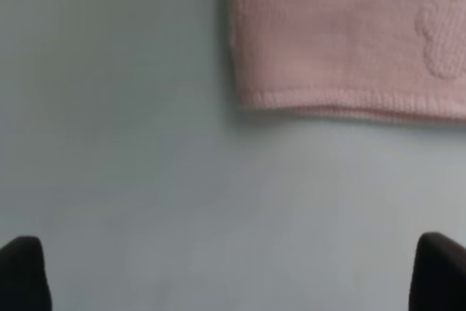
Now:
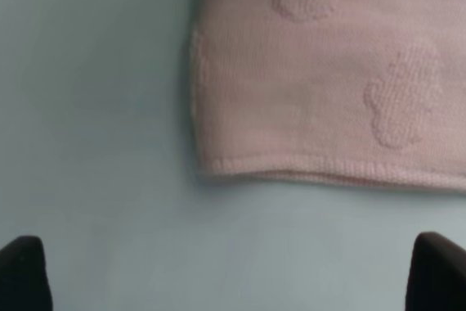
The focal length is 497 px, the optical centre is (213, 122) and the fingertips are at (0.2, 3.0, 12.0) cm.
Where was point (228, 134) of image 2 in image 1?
[269, 65]
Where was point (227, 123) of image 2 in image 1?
[268, 53]
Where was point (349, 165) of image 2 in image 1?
[398, 99]
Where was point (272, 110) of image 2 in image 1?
[316, 40]
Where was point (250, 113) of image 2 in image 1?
[292, 42]
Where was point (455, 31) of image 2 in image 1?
out of view
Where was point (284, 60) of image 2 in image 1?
out of view
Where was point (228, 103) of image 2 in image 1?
[269, 32]
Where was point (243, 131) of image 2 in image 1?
[284, 62]
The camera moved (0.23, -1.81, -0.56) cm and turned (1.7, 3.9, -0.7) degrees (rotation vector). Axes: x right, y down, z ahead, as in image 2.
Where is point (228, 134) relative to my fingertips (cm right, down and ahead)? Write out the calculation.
In image 1: (269, 65)
Lens distortion: small
With the camera's turn undone = (269, 65) rotated by (-1.7, -3.9, 0.7) degrees = (235, 81)
Parallax in y = 81 - 134 = -53 px
Pixels from centre = 81 - 122 = -41 px
Depth = (focal length * move down - pixels from centre * move ahead) / parallax = (497 * (-1.81) - (-41) * (-0.56)) / (-53) = (-899.57 - 22.96) / (-53) = -922.53 / (-53) = 17.4 cm
Right of the camera = (x - centre x) * depth / focal length = (228 - 213) * 17.4 / 497 = 0.5 cm
Down from the camera = (y - centre y) * depth / focal length = (134 - 122) * 17.4 / 497 = 0.4 cm
From the fingertips = (right, down, depth) - fingertips = (0.5, 0.4, 17.4) - (0.2, 3.0, 12.0) = (0.3, -2.6, 5.4) cm
Between the fingers? no
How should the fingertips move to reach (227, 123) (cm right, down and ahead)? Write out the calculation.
In image 1: (268, 53)
Lens distortion: small
With the camera's turn undone = (268, 53) rotated by (-1.7, -3.9, 0.7) degrees = (235, 69)
Parallax in y = 69 - 123 = -54 px
Pixels from centre = 69 - 122 = -53 px
Depth = (focal length * move down - pixels from centre * move ahead) / parallax = (497 * (-1.81) - (-53) * (-0.56)) / (-54) = (-899.57 - 29.68) / (-54) = -929.25 / (-54) = 17.2 cm
Right of the camera = (x - centre x) * depth / focal length = (227 - 213) * 17.2 / 497 = 0.5 cm
Down from the camera = (y - centre y) * depth / focal length = (123 - 122) * 17.2 / 497 = 0.0 cm
From the fingertips = (right, down, depth) - fingertips = (0.5, 0.0, 17.2) - (0.2, 3.0, 12.0) = (0.3, -3.0, 5.2) cm
Between the fingers? no
